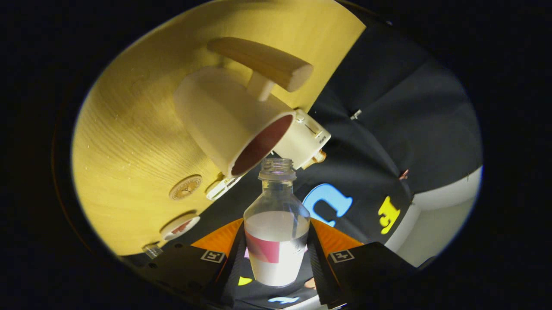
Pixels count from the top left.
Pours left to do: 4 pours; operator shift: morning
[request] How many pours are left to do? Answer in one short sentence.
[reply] There are 4 pours left to do.
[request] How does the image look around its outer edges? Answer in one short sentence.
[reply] The edges are black, with the scene showing inside a rounded fisheye view.
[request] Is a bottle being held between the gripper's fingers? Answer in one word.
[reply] Yes
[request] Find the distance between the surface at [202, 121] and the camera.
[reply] 3 inches
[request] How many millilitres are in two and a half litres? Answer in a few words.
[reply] 2,500 millilitres
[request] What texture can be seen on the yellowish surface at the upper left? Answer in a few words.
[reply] Fine wood grain
